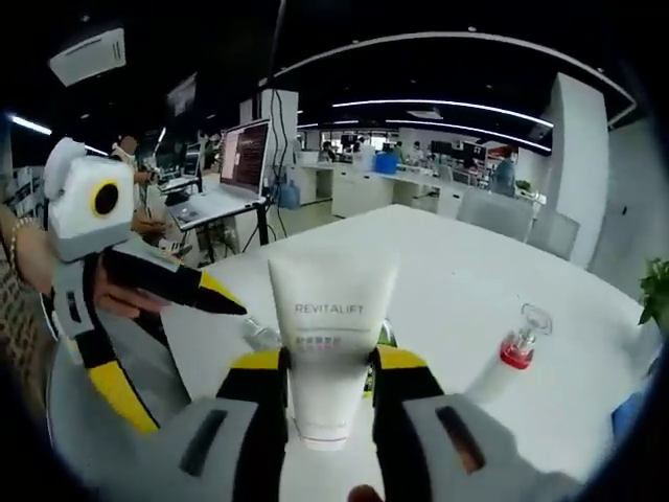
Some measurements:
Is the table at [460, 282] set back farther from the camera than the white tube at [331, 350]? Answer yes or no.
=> yes
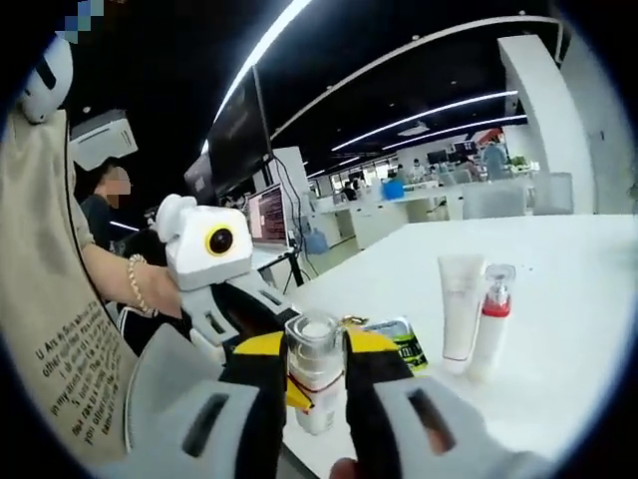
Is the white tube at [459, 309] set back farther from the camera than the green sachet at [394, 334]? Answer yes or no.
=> no
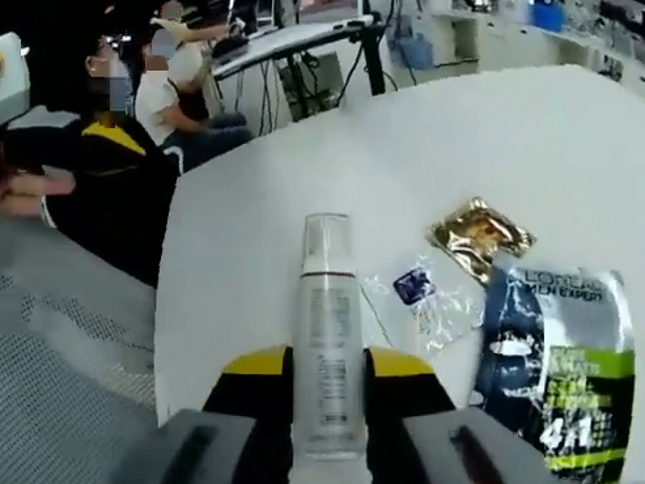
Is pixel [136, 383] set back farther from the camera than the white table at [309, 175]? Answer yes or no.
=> no
